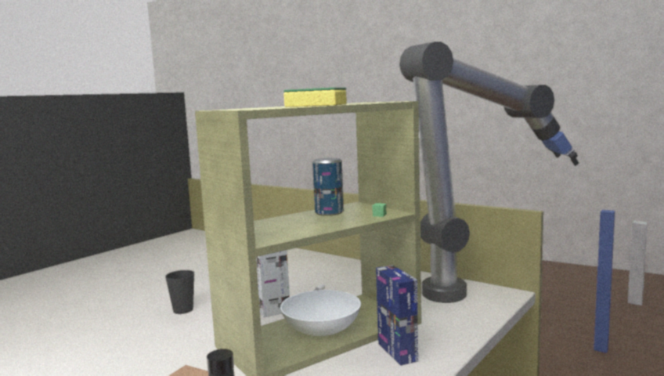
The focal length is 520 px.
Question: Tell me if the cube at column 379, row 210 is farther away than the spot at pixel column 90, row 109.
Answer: no

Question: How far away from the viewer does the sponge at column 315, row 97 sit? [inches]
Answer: about 39.9 inches

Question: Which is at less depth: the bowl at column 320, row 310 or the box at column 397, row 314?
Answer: the box

